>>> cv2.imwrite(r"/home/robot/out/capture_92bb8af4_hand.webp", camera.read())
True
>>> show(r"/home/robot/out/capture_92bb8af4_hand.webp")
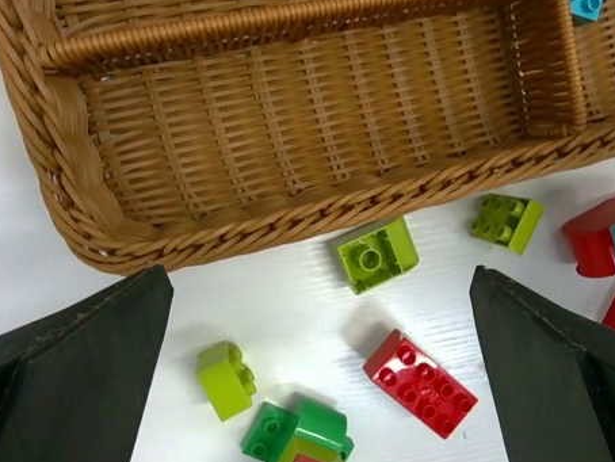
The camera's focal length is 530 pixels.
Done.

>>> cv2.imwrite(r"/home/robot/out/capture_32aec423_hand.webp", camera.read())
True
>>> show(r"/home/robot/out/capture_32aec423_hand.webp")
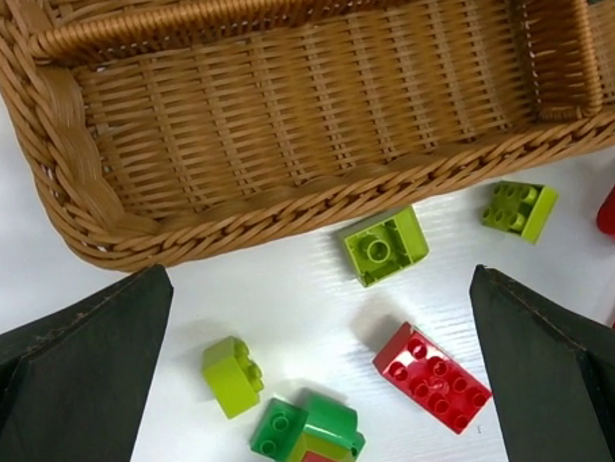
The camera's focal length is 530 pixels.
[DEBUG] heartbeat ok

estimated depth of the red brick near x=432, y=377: 29.8 cm
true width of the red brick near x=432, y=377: 3.1 cm
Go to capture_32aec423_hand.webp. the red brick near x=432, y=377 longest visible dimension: 6.7 cm
